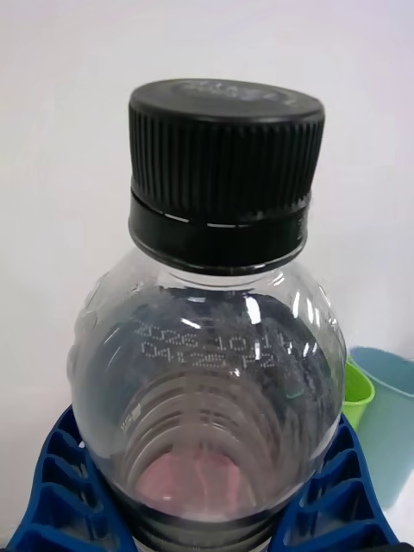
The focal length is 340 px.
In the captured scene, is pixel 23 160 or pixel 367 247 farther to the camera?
pixel 367 247

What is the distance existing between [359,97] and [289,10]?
16.7 centimetres

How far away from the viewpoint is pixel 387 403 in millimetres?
503

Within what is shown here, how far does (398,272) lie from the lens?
69.7cm

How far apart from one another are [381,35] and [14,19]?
1.560ft

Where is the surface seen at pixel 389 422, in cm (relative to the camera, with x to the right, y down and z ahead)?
(27.7, 21.8, 50.7)

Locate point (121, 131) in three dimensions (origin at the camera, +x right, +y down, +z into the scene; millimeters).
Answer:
(-79, -137, 315)

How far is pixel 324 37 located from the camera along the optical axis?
0.427 m

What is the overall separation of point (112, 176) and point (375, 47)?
0.431 meters

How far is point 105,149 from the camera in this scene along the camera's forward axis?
0.311 metres

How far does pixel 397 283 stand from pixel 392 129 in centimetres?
31.7

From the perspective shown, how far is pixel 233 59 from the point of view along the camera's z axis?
1.196ft

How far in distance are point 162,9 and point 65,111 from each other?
0.135 metres

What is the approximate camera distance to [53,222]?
30.4 cm

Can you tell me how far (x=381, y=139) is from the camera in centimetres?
54.1

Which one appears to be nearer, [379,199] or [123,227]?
[123,227]

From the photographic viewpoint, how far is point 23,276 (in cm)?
30.4

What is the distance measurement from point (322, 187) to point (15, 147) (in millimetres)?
396

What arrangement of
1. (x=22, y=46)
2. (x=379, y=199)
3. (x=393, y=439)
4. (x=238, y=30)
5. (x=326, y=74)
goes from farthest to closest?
(x=379, y=199)
(x=393, y=439)
(x=326, y=74)
(x=238, y=30)
(x=22, y=46)

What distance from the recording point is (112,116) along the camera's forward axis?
0.307m

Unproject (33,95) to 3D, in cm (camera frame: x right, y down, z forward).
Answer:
(-13.9, -14.7, 27.1)

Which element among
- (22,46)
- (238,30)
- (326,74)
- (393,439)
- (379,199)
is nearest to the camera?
(22,46)

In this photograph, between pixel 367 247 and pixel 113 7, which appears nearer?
pixel 113 7
